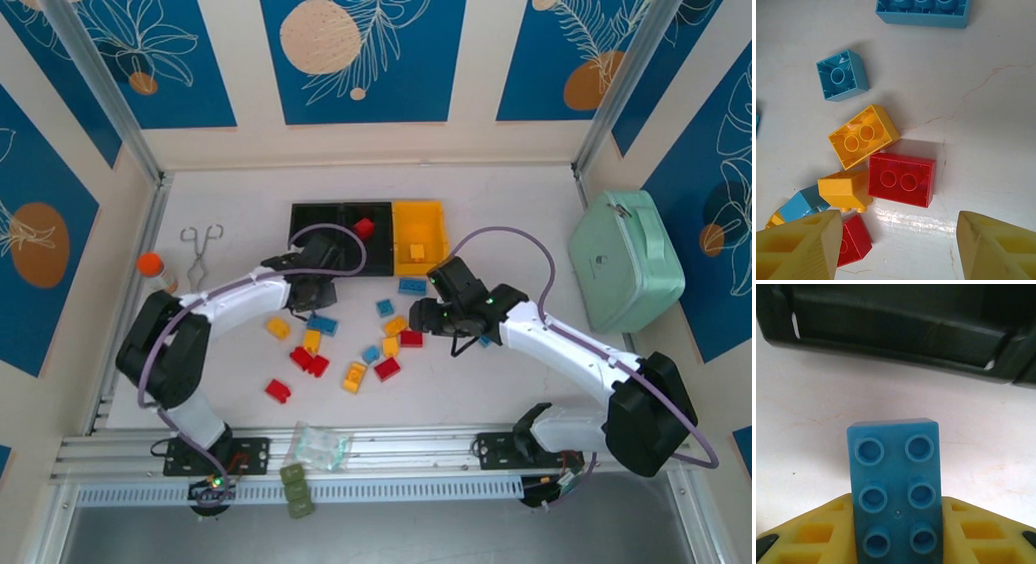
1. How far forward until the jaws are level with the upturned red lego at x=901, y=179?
That'd be 6.9cm.
